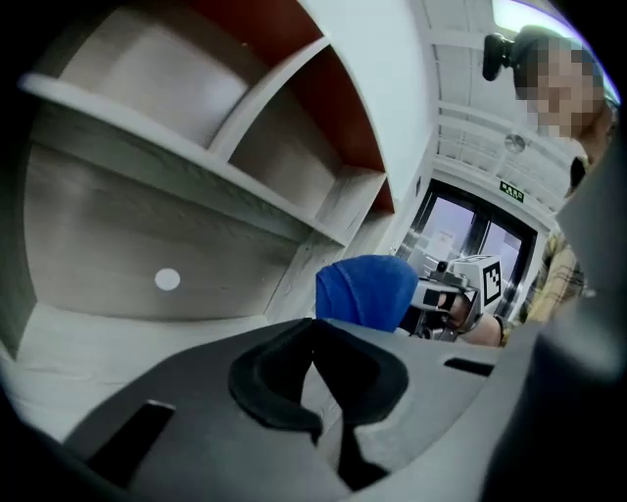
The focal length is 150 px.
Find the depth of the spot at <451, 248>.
About 1.661m.
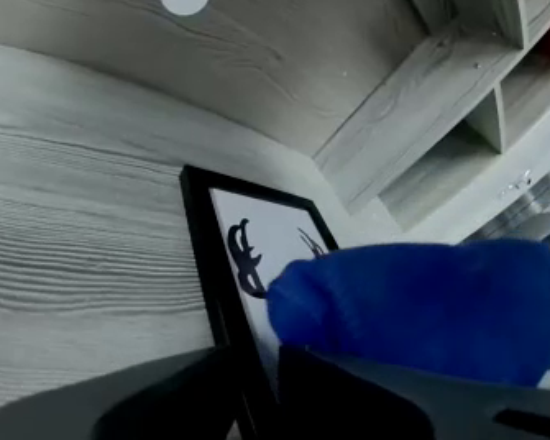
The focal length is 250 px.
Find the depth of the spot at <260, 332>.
About 0.129m.
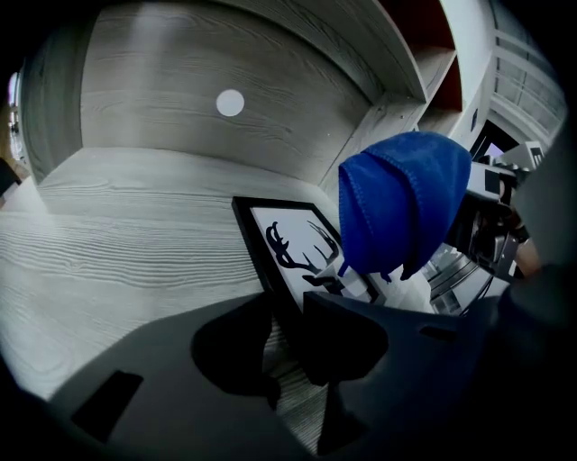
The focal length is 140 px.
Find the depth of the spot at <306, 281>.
About 0.129m.
